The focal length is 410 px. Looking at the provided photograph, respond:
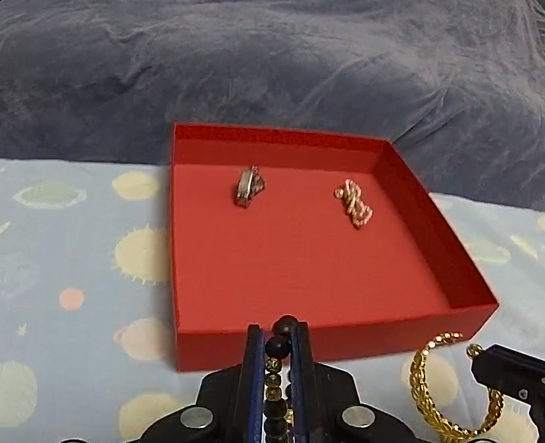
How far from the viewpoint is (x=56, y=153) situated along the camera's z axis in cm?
82.2

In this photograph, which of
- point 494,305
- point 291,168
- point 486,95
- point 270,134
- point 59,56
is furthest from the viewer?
point 486,95

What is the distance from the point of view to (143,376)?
24.1 cm

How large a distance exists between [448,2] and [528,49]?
0.34m

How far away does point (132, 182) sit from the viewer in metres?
0.38

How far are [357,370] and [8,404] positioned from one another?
0.24 m

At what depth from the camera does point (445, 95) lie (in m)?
0.88

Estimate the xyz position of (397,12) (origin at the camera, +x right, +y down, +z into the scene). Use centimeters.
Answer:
(38.2, -64.9, 110.4)

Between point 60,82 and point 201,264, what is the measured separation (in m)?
0.66

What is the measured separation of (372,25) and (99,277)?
3.477ft

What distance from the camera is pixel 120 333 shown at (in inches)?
10.25

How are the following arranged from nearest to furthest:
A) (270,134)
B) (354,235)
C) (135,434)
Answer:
1. (135,434)
2. (354,235)
3. (270,134)

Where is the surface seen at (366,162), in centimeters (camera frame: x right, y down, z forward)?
(11.0, -7.0, 46.4)

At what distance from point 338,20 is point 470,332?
979mm

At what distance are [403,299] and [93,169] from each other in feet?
1.07

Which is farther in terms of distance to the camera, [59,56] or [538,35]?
[538,35]

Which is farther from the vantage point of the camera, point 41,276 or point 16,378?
point 41,276

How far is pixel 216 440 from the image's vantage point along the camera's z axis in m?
0.07

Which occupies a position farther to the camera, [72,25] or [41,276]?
[72,25]

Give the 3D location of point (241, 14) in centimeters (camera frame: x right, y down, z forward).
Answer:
(-7.8, -50.7, 90.8)

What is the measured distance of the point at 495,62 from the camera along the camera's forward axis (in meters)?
1.08

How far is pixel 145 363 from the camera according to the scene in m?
0.25

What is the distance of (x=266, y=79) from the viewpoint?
0.81m
